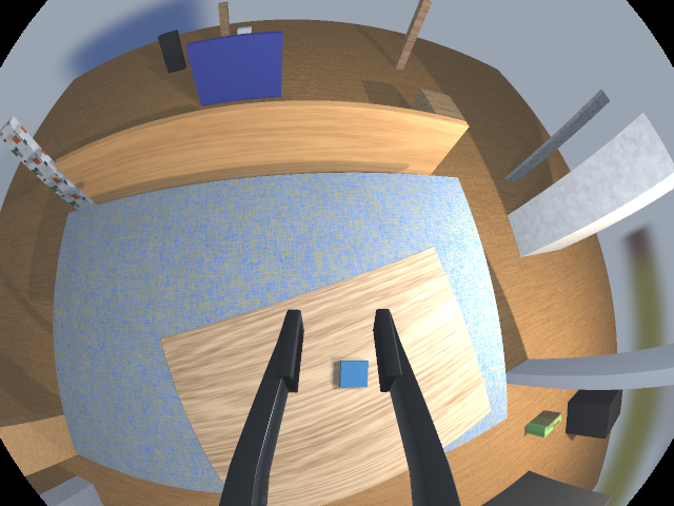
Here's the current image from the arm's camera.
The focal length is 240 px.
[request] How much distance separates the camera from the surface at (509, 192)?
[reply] 73.1 inches
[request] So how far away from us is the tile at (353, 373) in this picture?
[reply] 14.9 inches
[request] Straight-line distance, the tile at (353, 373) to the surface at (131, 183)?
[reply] 29.7 inches
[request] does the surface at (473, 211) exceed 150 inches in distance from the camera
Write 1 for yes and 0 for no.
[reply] 0
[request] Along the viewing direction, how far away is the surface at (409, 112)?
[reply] 18.6 inches
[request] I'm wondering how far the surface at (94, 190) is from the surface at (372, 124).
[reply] 32.9 inches
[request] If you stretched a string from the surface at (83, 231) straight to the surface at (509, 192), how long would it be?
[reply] 110.8 inches
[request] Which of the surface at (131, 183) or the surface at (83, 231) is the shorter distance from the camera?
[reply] the surface at (83, 231)
